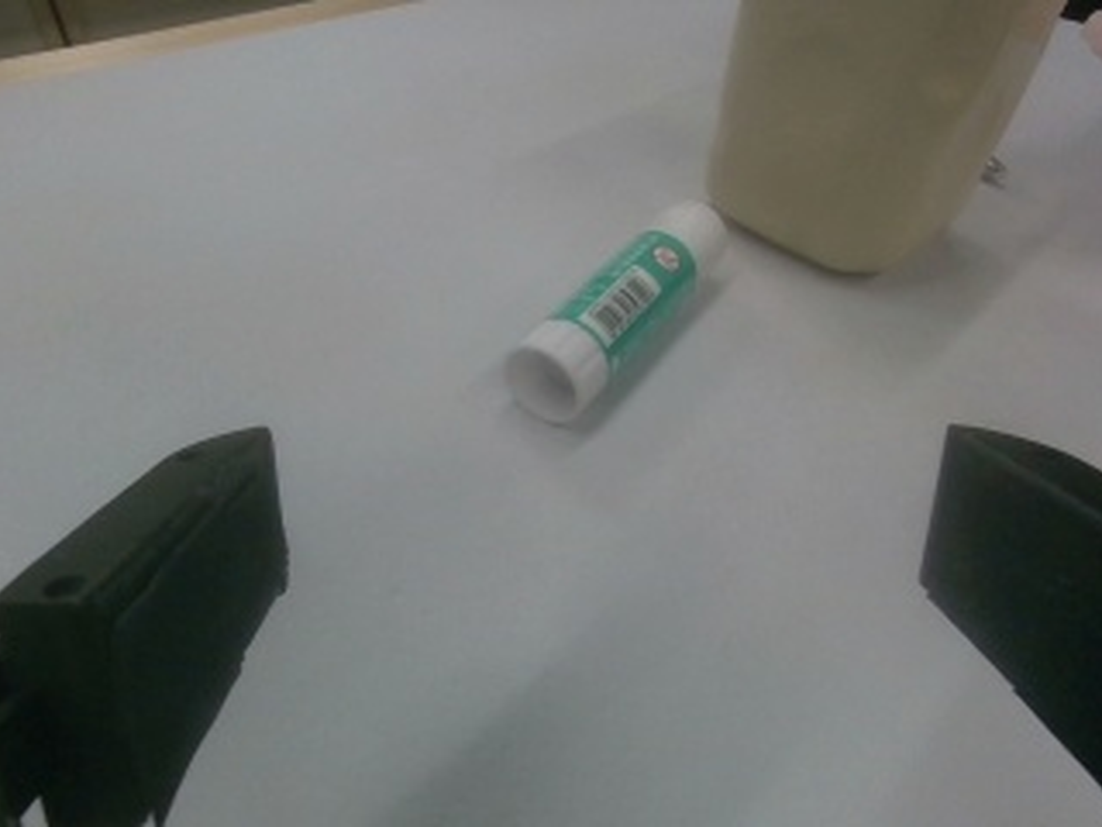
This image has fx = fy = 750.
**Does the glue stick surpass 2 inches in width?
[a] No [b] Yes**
a

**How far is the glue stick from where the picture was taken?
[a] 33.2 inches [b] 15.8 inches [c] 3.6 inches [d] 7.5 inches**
d

